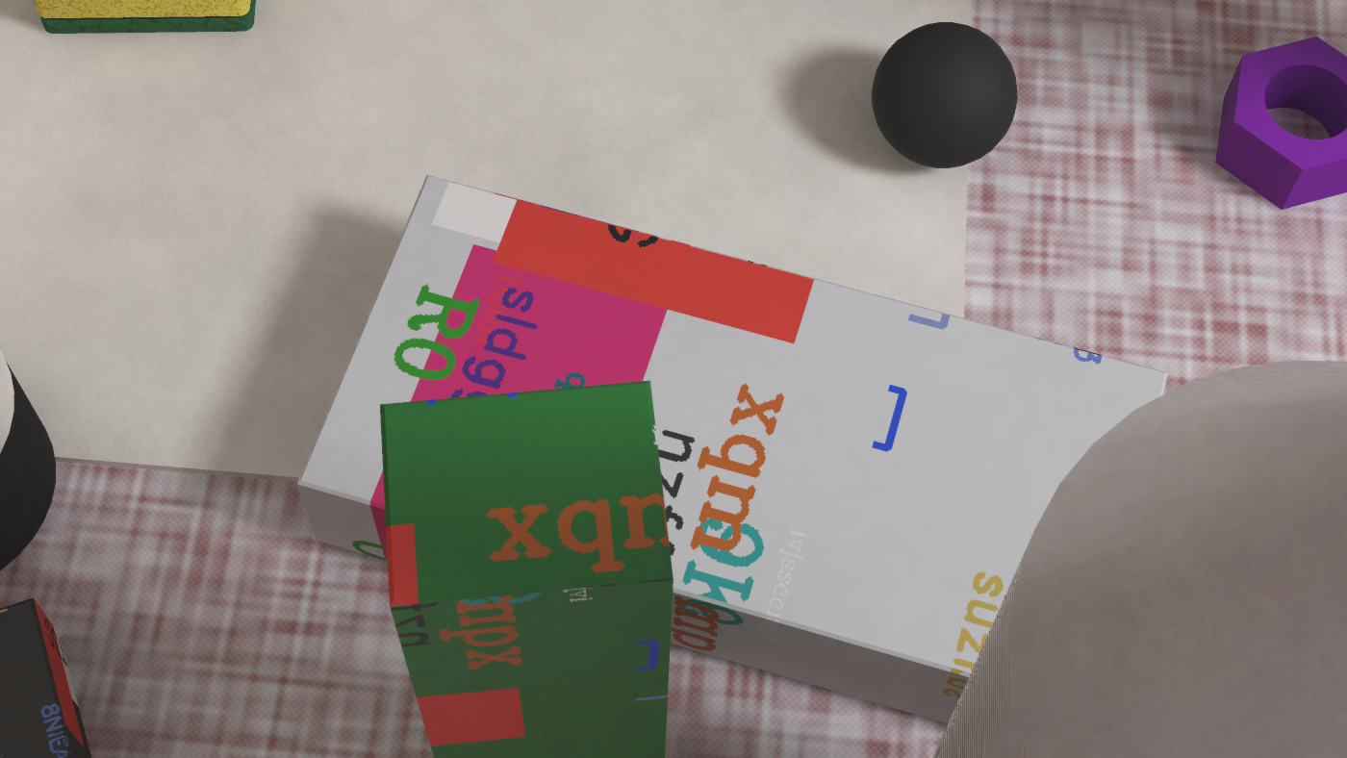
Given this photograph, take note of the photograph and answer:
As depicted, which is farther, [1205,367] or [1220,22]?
[1220,22]

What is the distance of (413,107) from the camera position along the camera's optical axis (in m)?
0.572

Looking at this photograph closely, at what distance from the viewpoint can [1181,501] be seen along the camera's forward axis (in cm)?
24.1

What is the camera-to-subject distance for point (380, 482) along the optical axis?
0.481 m

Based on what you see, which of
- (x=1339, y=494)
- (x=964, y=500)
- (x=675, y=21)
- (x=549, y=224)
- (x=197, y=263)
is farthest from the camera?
(x=675, y=21)

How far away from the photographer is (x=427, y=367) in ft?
1.624

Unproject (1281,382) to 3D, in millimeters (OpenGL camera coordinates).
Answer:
(74, 0, -251)

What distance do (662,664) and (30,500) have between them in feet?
0.715

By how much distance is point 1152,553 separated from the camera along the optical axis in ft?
0.793

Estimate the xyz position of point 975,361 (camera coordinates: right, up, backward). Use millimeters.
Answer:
(73, 4, -499)

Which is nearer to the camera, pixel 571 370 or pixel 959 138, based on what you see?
pixel 571 370

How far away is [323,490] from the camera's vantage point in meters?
0.481

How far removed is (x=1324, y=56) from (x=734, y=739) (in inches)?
9.75

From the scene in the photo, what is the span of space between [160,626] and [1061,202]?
26.2cm

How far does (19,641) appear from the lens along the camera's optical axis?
0.474 meters

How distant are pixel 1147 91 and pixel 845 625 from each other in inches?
7.93

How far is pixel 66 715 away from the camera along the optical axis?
1.551 feet
